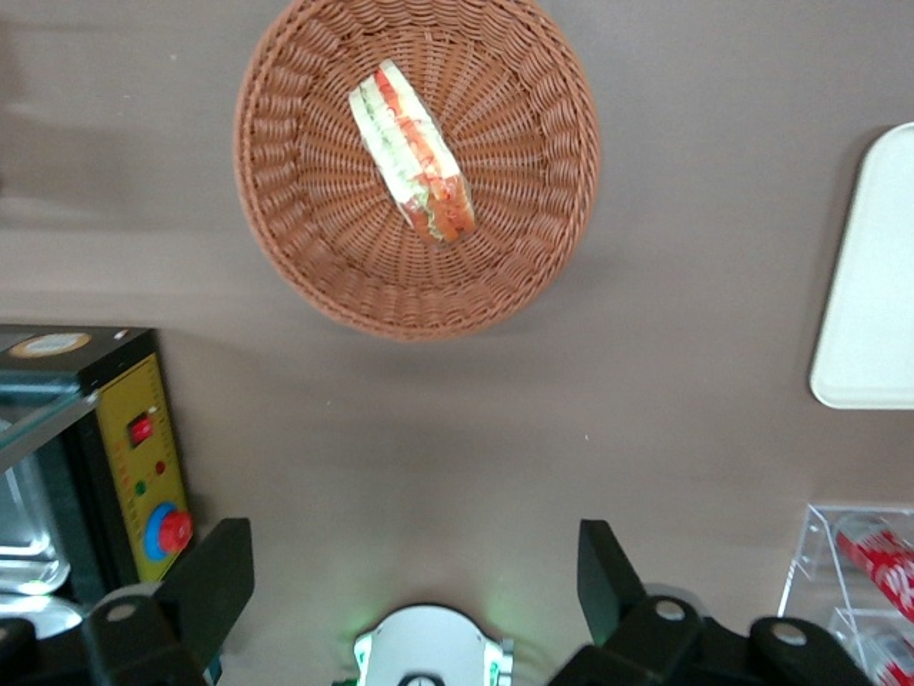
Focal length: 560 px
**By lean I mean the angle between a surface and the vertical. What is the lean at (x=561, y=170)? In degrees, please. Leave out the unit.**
31

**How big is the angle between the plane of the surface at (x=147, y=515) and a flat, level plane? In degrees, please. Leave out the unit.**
89

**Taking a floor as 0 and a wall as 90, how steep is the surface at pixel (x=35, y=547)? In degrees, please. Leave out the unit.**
11

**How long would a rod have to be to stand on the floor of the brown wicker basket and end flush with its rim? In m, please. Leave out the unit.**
0.045

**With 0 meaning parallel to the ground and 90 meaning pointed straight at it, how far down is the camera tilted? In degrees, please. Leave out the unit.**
69

